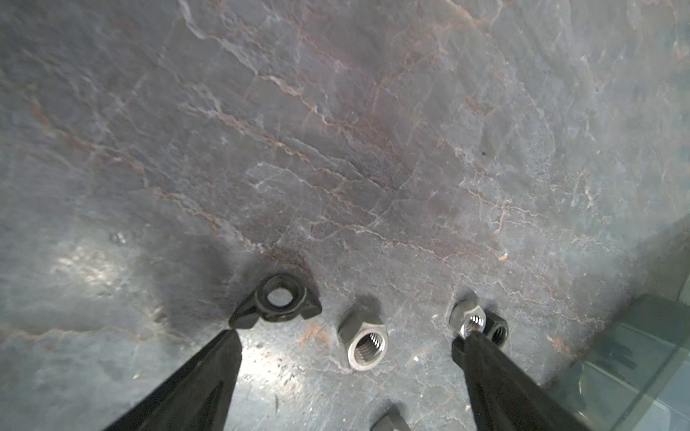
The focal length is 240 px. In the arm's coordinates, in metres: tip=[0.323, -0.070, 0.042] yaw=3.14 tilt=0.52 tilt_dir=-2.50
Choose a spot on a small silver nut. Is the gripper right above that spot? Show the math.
Small silver nut: pixel (362, 333)
Where the gripper would land: (323, 305)
Offset right in the picture ≈ 0.015 m
Offset up in the picture ≈ -0.010 m
Picture right, in the arm's axes = (cos(yaw), sin(yaw)) = (cos(3.14), sin(3.14)) = (-1.000, 0.002)
Picture up, in the arm's axes = (-sin(yaw), cos(yaw)) = (-0.002, -1.000)
Move = offset right × picture right + offset up × picture up = 0.015 × (-1.000, 0.002) + (-0.010) × (-0.002, -1.000) = (-0.015, 0.010) m
New position = tip + move = (0.323, -0.070) + (-0.015, 0.010) = (0.308, -0.060) m
Length of the move = √((-0.015)² + 0.010²) = 0.018 m
Lined up (within 0.02 m)? 0.018 < 0.02, so yes
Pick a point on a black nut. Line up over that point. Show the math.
Black nut: pixel (497, 325)
Where the gripper would land: (323, 305)
Offset right in the picture ≈ 0.117 m
Offset up in the picture ≈ -0.034 m
Picture right, in the arm's axes = (cos(yaw), sin(yaw)) = (cos(3.14), sin(3.14)) = (-1.000, 0.002)
Picture up, in the arm's axes = (-sin(yaw), cos(yaw)) = (-0.002, -1.000)
Move = offset right × picture right + offset up × picture up = 0.117 × (-1.000, 0.002) + (-0.034) × (-0.002, -1.000) = (-0.117, 0.034) m
New position = tip + move = (0.323, -0.070) + (-0.117, 0.034) = (0.206, -0.036) m
Length of the move = √((-0.117)² + 0.034²) = 0.122 m
Lined up before the move (within 0.02 m)? 0.122 ≥ 0.02, so no
